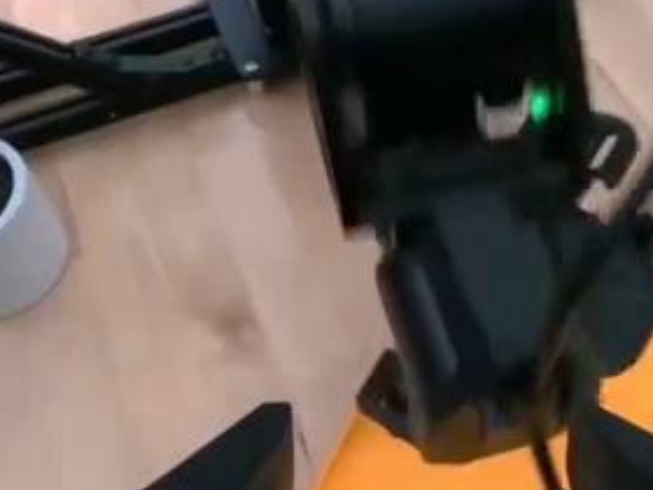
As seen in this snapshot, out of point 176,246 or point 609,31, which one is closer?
point 176,246

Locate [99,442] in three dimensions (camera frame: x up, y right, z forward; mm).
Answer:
(-118, -135, 454)

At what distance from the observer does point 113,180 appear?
561 mm

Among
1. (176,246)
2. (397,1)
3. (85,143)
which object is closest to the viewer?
(397,1)

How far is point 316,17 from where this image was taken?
215 mm

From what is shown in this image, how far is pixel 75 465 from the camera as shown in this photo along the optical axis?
448 mm

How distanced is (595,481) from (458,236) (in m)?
0.138

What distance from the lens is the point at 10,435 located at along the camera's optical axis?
461 mm

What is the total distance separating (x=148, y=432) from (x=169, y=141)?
22.5cm

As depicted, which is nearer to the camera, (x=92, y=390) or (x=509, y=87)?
(x=509, y=87)

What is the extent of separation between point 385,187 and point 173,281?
12.10 inches

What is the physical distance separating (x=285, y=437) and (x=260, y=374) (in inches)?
14.95

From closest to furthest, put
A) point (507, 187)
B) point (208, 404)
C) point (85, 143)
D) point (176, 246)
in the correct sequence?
point (507, 187), point (208, 404), point (176, 246), point (85, 143)

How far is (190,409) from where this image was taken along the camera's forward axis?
1.513 feet

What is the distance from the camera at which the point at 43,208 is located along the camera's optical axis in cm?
49.3

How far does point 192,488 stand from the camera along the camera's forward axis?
0.076 metres

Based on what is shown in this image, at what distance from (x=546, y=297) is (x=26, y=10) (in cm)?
57.6

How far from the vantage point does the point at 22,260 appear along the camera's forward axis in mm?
478

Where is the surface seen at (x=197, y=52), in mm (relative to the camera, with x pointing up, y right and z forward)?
(143, -96, 594)

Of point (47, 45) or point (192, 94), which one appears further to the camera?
point (192, 94)

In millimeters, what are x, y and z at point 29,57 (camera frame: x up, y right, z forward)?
(122, -193, 522)

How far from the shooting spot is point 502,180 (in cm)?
23.4

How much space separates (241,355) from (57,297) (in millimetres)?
133
